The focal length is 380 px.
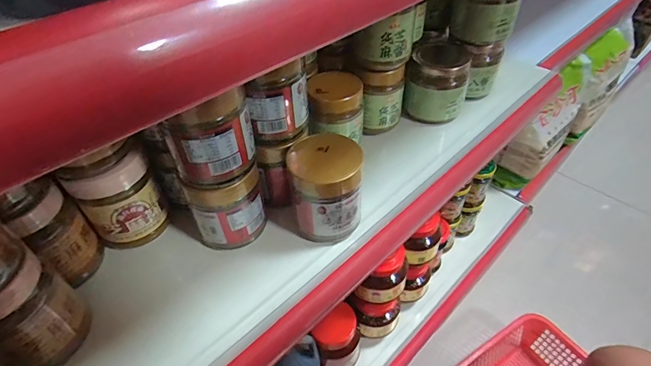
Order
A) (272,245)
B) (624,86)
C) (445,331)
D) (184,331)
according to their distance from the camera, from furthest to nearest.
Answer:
(624,86), (445,331), (272,245), (184,331)

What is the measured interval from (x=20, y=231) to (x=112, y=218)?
0.240 ft

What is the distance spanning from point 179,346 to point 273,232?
0.486 feet

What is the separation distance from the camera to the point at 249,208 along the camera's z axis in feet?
1.275

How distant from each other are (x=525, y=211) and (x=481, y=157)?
1.317 ft

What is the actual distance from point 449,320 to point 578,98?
1.994 ft

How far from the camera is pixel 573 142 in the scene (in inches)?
38.86

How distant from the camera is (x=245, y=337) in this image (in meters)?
0.386

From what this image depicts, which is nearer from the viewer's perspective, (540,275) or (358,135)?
(358,135)

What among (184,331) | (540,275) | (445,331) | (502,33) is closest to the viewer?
(184,331)

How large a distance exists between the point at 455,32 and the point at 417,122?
14.6 centimetres

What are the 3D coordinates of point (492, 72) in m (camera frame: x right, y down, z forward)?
(0.260, -0.172, 0.586)

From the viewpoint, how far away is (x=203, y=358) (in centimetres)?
36.6

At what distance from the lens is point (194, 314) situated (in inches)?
15.34

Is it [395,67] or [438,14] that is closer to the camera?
[395,67]

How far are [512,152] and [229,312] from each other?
0.712m

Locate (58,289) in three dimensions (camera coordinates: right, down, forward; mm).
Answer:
(-230, 91, 323)

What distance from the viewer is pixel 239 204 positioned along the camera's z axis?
379mm

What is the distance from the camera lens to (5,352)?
11.63 inches

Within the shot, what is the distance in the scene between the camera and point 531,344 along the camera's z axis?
0.772m

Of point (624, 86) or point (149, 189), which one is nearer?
point (149, 189)

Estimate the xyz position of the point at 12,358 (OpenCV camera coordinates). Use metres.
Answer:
(-0.250, 0.140, 0.301)

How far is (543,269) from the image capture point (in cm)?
138.2
